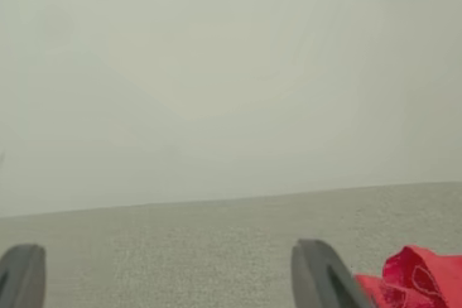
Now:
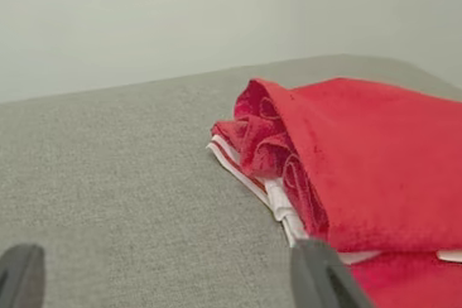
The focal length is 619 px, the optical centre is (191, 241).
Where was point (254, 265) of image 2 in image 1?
out of view
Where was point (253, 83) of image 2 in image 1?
[406, 249]
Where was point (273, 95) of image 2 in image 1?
[430, 267]
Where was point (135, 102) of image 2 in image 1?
[263, 231]
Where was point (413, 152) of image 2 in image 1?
out of view
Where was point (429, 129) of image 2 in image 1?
out of view
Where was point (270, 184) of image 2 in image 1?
out of view
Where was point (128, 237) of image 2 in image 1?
out of view
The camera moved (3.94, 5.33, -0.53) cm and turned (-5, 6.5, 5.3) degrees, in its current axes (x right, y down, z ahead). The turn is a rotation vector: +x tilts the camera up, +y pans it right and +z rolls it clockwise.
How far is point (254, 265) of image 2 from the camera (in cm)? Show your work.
Same point in image 1: out of view, so can't triangulate
Estimated depth ≈ 28.1 cm
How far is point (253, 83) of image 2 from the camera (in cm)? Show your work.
Same point in image 1: (406, 249)
Lens distortion: small
Corrected for the turn = (406, 249) rotated by (5, -6.5, -5.3) degrees = (328, 179)
Parallax in y = 179 − 83 = 96 px
Pixels from centre = 179 − 241 = -62 px
Depth = (focal length × move down − pixels from centre × move ahead) ÷ parallax = (619 × 5.33 − (-62) × (-0.53)) ÷ 96 = (3299.27 − 32.86) ÷ 96 = 3266.41 ÷ 96 = 34.0 cm
